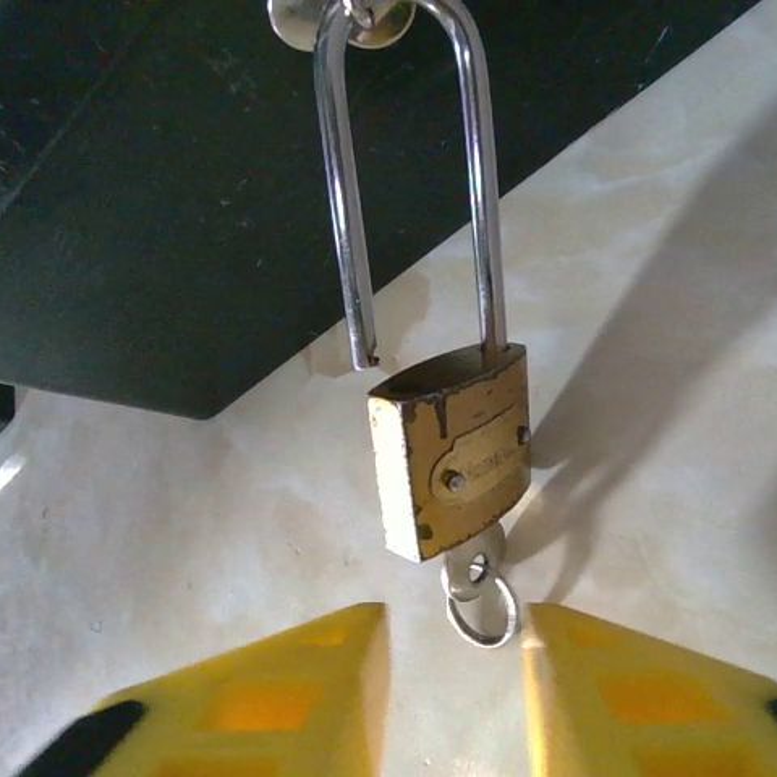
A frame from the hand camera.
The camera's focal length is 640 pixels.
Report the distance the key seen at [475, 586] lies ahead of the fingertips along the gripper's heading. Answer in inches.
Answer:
Approx. 0.8 inches.
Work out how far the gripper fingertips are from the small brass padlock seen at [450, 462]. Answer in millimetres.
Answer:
Approx. 26 millimetres.
